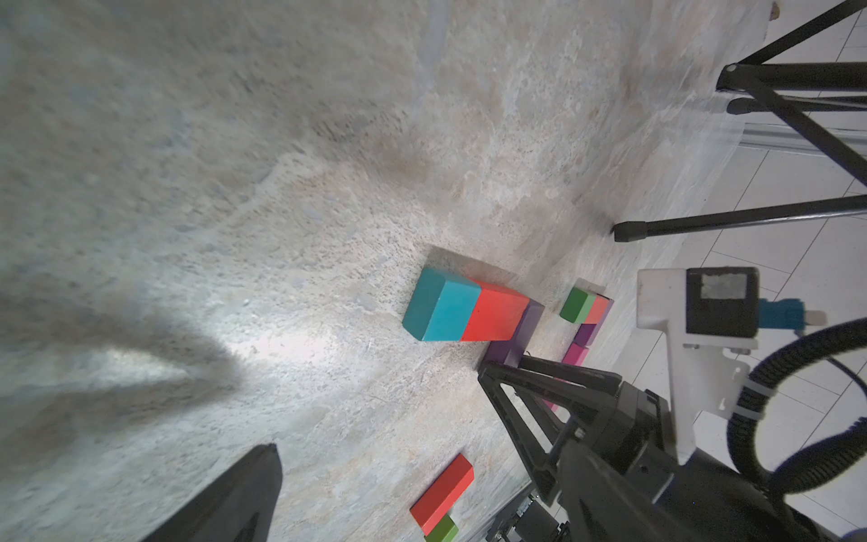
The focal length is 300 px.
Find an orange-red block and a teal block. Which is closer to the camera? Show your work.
Orange-red block: pixel (501, 306), depth ≈ 16.9 cm
Teal block: pixel (447, 294), depth ≈ 13.2 cm
Compare the depths: 13.2 < 16.9
Closer to the camera: teal block
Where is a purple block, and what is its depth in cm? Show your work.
Location: (504, 352)
Edges: (499, 363), (531, 299)
Size in pixels = √((531 - 499)² + (363 - 299)²) = 72 px
Actual size ≈ 4.5 cm
Depth = focal length × actual size / size in pixels = 300 × 4.5 / 72 = 18.8 cm
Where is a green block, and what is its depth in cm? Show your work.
Location: (579, 301)
Edges: (570, 321), (584, 292)
Size in pixels = √((584 - 570)² + (321 - 292)²) = 32 px
Actual size ≈ 2.9 cm
Depth = focal length × actual size / size in pixels = 300 × 2.9 / 32 = 27.2 cm
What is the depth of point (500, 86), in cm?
12.4
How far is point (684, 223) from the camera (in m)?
0.261
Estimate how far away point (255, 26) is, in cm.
6.8
